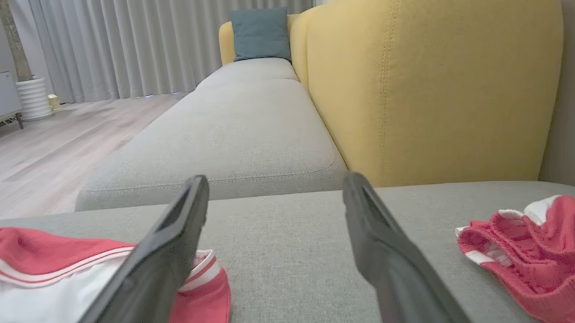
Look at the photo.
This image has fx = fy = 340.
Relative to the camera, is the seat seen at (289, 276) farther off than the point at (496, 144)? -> No.
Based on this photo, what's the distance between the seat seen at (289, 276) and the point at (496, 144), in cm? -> 45.1 centimeters.
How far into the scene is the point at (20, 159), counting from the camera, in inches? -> 75.8 inches.
